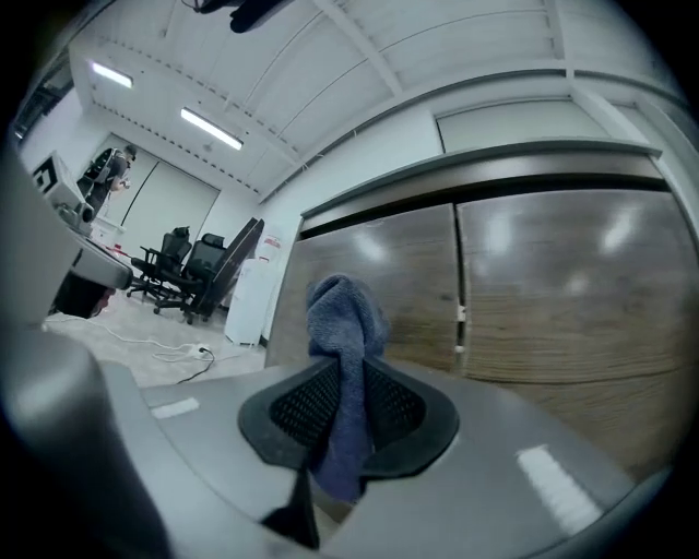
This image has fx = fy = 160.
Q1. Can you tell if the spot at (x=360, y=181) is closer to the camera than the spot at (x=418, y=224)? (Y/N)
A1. N

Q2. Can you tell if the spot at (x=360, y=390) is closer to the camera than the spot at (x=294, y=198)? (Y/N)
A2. Y

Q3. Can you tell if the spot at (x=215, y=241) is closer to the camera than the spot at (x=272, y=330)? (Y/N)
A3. N

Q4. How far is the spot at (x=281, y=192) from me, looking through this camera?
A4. 8.9 ft

